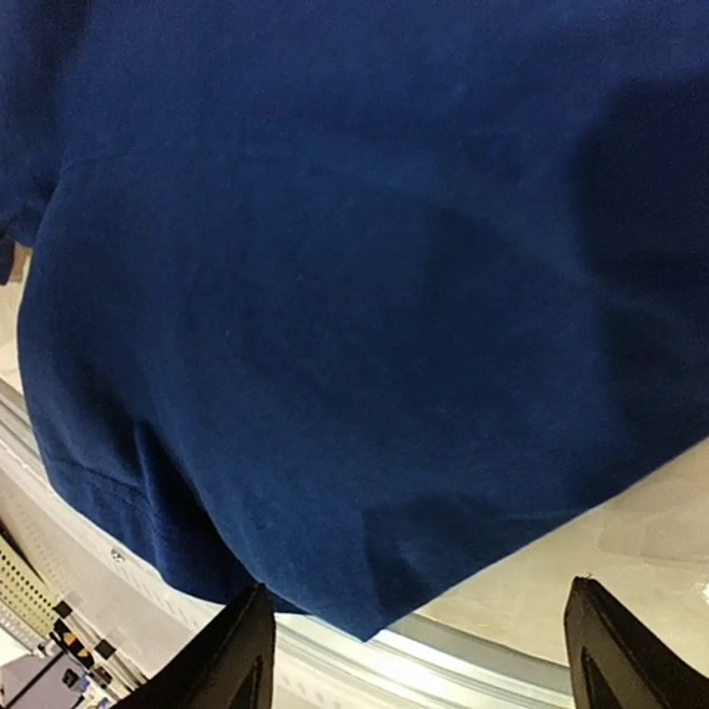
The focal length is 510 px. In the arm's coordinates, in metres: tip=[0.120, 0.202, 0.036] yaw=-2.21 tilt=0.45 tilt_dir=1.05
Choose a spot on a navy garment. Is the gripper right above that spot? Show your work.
Navy garment: at (401, 273)
Going straight down, the gripper lands at: (464, 533)
Gap right in the image ≈ -0.013 m
Gap up in the image ≈ 0.061 m
Image right, in the arm's axes = (cos(yaw), sin(yaw)) = (cos(-2.21), sin(-2.21)) = (-0.597, -0.803)
Image up, in the arm's axes = (-sin(yaw), cos(yaw)) = (0.803, -0.597)
Move = gap right · image right + gap up · image up = -0.013 · (-0.597, -0.803) + 0.061 · (0.803, -0.597) = (0.057, -0.026) m
Target = tip + move = (0.120, 0.202) + (0.057, -0.026) = (0.177, 0.176) m
Distance to move = √(0.057² + (-0.026)²) = 0.063 m
Lined up (within 0.02 m)? 0.063 ≥ 0.02, so no
